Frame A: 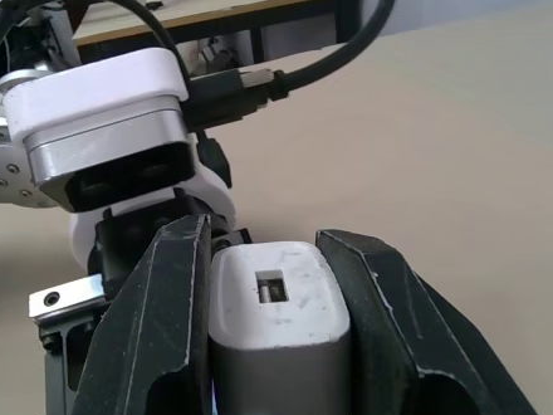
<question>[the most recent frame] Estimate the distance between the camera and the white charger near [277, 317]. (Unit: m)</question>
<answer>That's 0.078 metres.</answer>
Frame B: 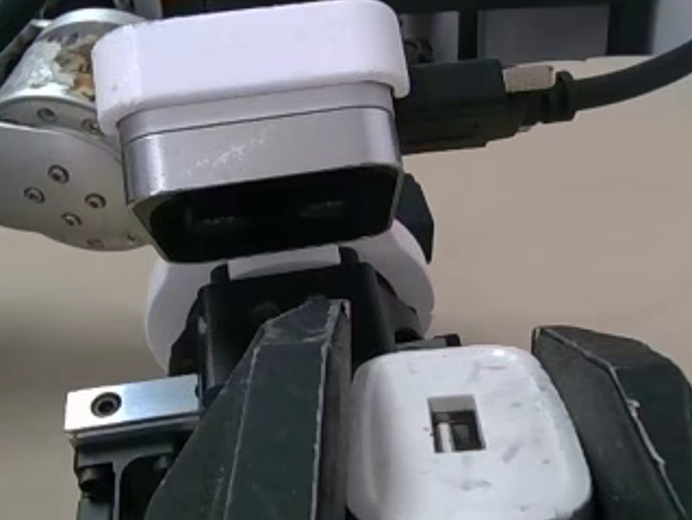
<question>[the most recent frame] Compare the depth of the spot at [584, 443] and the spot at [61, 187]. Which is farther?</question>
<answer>That would be the spot at [61, 187].</answer>
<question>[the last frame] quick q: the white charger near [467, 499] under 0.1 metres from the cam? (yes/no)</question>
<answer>yes</answer>
